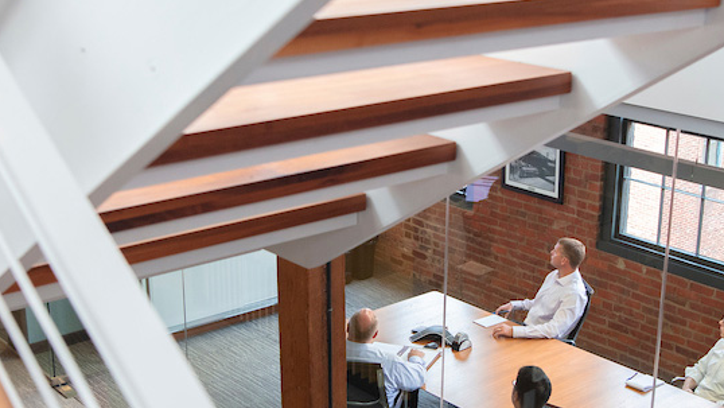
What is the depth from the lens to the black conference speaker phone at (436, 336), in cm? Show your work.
Opposite edges: (409, 336), (471, 345)
Real size across the line of sight ≈ 27.2 cm
Size in pixels = √((471 − 409)² + (345 − 336)²) = 63 px
Focal length ≈ 1020 px
Distance from the camera = focal length × real size / size in pixels = 1020 × 27.2 / 63 = 440.4 cm
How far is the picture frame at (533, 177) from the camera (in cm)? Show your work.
Opposite edges: (503, 175), (563, 174)
Real size across the line of sight ≈ 23.5 cm
Size in pixels = √((563 − 503)² + (175 − 174)²) = 60 px
Distance from the camera = focal length × real size / size in pixels = 1020 × 23.5 / 60 = 399.5 cm
